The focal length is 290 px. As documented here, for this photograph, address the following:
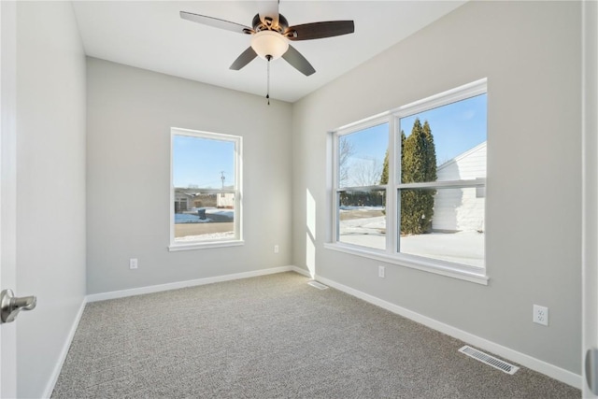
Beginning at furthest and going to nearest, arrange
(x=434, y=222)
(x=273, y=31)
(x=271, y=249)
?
(x=271, y=249)
(x=434, y=222)
(x=273, y=31)

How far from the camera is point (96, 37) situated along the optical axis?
2951 mm

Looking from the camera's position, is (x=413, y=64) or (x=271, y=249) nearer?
(x=413, y=64)

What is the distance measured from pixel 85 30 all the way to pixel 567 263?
14.7 feet

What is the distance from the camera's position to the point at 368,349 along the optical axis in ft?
7.47

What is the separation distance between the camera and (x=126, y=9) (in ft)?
8.32

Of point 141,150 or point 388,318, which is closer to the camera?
point 388,318

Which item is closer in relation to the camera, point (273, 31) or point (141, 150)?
point (273, 31)

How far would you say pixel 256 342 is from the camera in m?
2.41

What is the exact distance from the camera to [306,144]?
4.51 metres

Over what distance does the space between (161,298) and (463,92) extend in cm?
389

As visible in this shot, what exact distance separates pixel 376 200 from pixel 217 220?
7.59 ft

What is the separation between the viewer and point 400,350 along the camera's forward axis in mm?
2266

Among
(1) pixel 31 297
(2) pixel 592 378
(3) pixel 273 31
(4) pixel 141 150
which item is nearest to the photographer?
(2) pixel 592 378

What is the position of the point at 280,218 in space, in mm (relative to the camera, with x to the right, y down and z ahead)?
(-302, 310, 4754)

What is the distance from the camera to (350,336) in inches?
98.5

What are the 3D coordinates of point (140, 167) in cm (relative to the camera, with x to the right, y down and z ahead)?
(-199, -40, 361)

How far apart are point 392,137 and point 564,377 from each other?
2.39m

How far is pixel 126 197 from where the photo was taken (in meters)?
3.52

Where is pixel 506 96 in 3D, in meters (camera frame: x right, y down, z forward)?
(1.57, -0.78, 2.17)

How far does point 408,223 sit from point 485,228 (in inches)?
33.3

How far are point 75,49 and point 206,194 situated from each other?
2.16 metres

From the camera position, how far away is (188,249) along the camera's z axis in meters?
3.92
